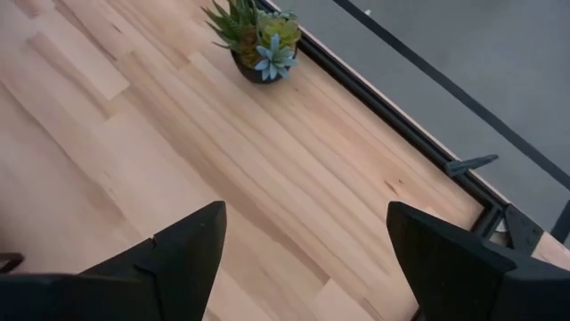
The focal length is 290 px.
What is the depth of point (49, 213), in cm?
38.7
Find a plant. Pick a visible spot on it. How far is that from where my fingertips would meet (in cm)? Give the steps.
Where the fingertips would meet: at (310, 213), depth ≈ 10.9 cm
Plant: at (278, 61), depth ≈ 40.4 cm
Ahead = object depth − fingertip depth = 40.4 − 10.9 = 29.5 cm
Right of the fingertips ≈ -1.6 cm
Down from the fingertips ≈ -16.1 cm
Total distance = √(ahead² + right² + down²) = √(29.5² + (-1.6)² + (-16.1)²) = 33.6 cm
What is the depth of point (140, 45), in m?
0.485
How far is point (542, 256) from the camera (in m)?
0.434
